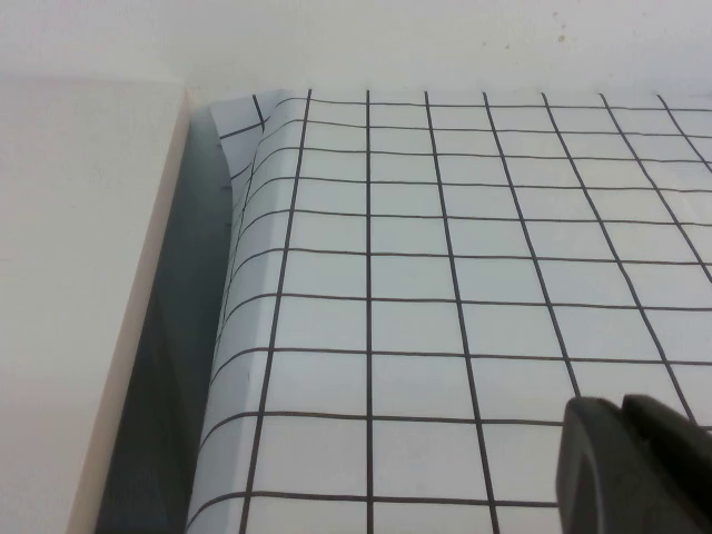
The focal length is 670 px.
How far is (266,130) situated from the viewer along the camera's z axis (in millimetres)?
566

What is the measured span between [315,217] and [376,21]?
0.214 metres

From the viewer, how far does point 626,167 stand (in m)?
0.500

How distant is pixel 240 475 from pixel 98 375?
97 mm

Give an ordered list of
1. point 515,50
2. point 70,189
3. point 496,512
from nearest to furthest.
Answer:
point 496,512 → point 70,189 → point 515,50

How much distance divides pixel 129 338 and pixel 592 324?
9.94 inches

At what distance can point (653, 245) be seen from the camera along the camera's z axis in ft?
1.389

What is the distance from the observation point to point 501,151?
51.5 centimetres

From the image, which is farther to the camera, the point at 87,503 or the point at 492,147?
the point at 492,147

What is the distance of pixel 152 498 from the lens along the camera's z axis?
30.06 inches

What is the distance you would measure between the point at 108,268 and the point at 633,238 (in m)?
0.324

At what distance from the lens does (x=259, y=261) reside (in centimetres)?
40.5

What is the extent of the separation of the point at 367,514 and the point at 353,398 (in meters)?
0.060

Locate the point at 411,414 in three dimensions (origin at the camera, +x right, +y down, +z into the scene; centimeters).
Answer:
(2.7, 6.4, 31.4)

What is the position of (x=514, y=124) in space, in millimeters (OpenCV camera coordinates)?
(133, -125, 552)

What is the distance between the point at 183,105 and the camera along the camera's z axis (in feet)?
1.888

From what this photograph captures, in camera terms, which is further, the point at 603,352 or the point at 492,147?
the point at 492,147

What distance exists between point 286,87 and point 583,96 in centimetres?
26.1

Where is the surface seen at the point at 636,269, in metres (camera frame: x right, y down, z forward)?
(0.169, -0.004, 0.403)

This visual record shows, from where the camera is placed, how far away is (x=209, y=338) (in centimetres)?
76.2

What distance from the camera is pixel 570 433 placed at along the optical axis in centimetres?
11.1

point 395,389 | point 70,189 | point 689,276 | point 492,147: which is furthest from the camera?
point 492,147

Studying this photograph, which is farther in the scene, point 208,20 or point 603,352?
point 208,20
